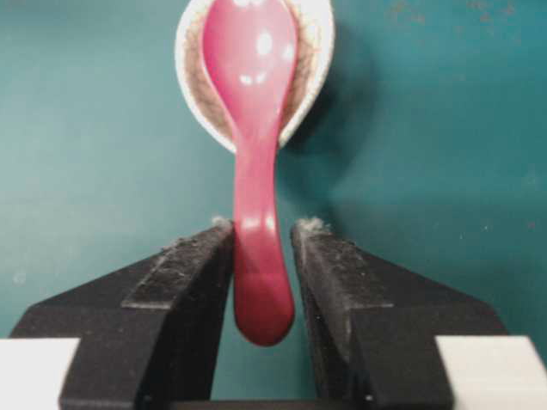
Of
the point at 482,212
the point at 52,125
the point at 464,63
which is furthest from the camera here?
the point at 52,125

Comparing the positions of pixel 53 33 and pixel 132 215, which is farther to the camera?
pixel 53 33

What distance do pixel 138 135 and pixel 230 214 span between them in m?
0.06

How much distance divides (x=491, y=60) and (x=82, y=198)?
17.7cm

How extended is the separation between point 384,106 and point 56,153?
146 millimetres

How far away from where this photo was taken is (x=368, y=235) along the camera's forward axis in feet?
0.66

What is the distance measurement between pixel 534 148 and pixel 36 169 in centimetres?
20.6

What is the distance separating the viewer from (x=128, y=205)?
0.23 m

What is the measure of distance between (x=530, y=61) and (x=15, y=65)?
0.792 feet

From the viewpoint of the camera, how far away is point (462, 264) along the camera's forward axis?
0.19m

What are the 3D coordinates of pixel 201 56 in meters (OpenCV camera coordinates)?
(-0.028, -0.058, 0.219)

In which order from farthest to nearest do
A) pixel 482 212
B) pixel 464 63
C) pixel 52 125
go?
pixel 52 125 > pixel 464 63 > pixel 482 212

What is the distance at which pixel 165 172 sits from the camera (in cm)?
23.4

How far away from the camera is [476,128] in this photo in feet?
0.69

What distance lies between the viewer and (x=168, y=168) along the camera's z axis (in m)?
0.23

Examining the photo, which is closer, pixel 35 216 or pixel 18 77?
pixel 35 216

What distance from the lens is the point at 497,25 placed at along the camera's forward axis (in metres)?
0.23

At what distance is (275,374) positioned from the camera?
0.19 metres

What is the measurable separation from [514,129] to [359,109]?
5.9cm

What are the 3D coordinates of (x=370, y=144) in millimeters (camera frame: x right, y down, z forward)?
(37, -23, 217)

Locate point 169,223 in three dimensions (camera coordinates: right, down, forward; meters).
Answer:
(-0.041, 0.008, 0.223)

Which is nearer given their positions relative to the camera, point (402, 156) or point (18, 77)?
point (402, 156)

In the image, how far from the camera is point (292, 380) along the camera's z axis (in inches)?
7.38
